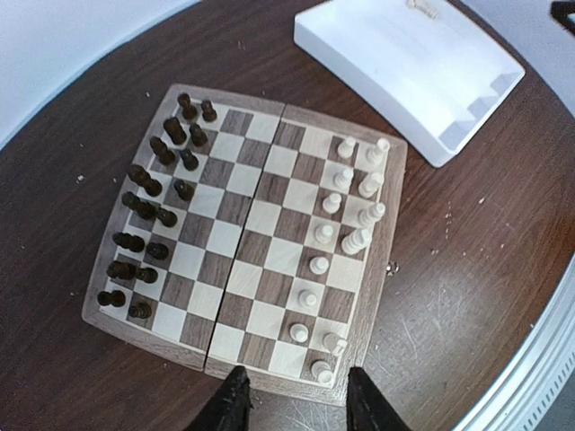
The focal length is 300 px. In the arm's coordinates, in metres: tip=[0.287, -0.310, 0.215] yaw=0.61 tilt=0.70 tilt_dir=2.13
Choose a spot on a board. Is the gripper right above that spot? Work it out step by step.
Board: at (261, 216)
Going straight down, the gripper lands at: (289, 335)
Error right in the picture ≈ -0.027 m
Error up in the picture ≈ 0.109 m
Picture right, in the arm's axes = (cos(yaw), sin(yaw)) = (cos(0.61), sin(0.61)) = (0.820, 0.573)
Picture up, in the arm's axes = (-sin(yaw), cos(yaw)) = (-0.573, 0.820)
Move = error right × picture right + error up × picture up = -0.027 × (0.820, 0.573) + 0.109 × (-0.573, 0.820) = (-0.085, 0.074) m
New position = tip + move = (0.287, -0.310) + (-0.085, 0.074) = (0.202, -0.236) m
Length of the move = √((-0.085)² + 0.074²) = 0.113 m
Lined up (within 0.02 m)? 0.113 ≥ 0.02, so no
